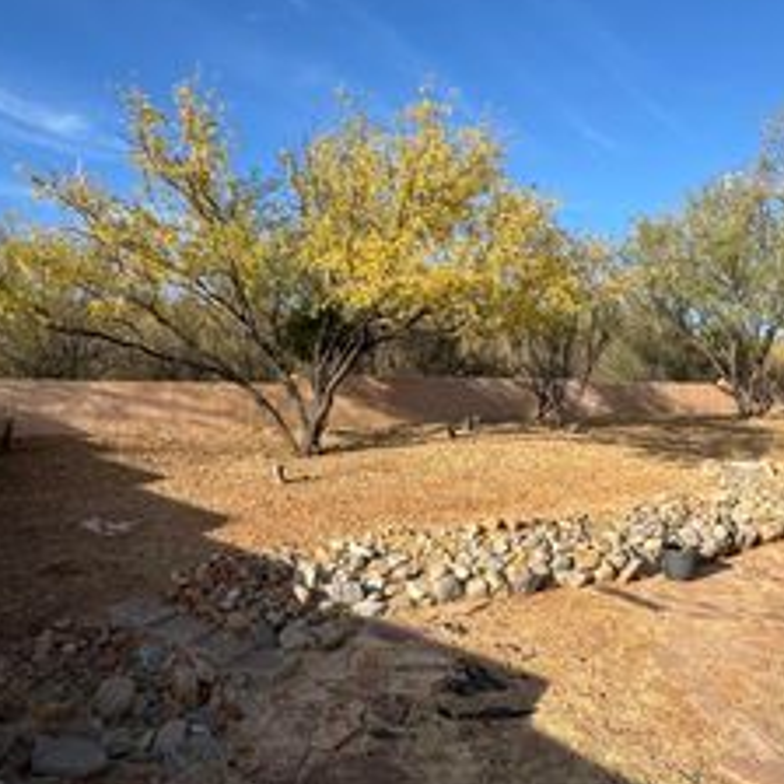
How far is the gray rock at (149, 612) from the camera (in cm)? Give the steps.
Opposite edges: (115, 616), (176, 612)
Actual span ≈ 38.8 cm
Span in pixels = √((176 - 115)² + (616 - 612)²) = 61 px
Focal length ≈ 760 px
Distance = focal length · actual span / span in pixels = 760 · 38.8 / 61 = 483.4 cm
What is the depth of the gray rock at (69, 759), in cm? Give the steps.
Opposite edges: (30, 758), (109, 758)
Actual span ≈ 35.5 cm
Span in pixels = 109 - 30 = 79 px
Distance = focal length · actual span / span in pixels = 760 · 35.5 / 79 = 341.5 cm
